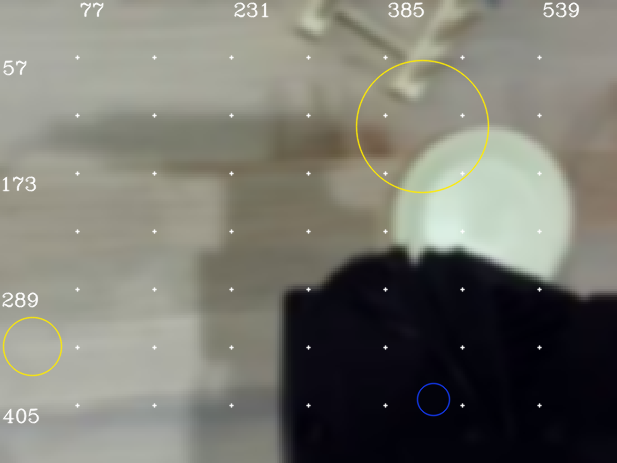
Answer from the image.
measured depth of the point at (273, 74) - 15 in
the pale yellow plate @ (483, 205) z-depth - 16 in
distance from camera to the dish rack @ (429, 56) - 15 in
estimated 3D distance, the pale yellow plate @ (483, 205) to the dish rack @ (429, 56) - 4 in
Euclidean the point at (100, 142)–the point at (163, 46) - 3 in
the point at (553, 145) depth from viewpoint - 16 in
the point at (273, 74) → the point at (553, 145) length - 7 in
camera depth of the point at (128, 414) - 15 in
